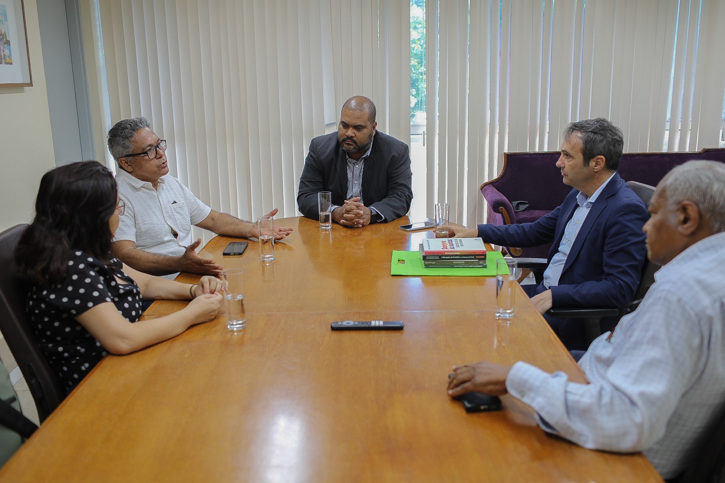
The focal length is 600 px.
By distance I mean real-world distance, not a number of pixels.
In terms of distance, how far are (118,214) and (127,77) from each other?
3065mm

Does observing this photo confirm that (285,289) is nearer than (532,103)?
Yes

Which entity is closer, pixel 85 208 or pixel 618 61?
pixel 85 208

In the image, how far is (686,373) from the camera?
99cm

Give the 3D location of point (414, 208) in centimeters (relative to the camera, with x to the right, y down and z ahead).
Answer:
(42, -27, 483)

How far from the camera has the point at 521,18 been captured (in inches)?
172

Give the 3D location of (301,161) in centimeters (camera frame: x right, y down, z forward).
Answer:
(-47, -62, 457)

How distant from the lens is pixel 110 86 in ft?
14.5

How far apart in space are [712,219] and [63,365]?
1.55 m

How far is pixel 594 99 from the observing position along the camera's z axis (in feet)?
14.9

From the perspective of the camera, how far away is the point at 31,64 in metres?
3.48

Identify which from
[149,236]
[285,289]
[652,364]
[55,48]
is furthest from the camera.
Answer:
[55,48]

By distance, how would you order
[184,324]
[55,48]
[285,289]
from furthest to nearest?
[55,48] → [285,289] → [184,324]

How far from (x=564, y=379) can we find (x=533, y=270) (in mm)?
1417

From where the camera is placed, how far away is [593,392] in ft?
3.34

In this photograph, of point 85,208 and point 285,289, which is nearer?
point 85,208

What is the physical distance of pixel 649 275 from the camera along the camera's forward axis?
2064 mm

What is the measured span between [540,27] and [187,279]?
3.45 m

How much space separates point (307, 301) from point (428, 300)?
0.37 meters

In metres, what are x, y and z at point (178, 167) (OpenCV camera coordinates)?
(-1.42, -0.57, 4.59)

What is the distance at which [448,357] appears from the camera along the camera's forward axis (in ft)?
4.53

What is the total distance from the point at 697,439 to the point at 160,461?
98cm

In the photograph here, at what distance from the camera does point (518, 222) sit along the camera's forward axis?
424 cm
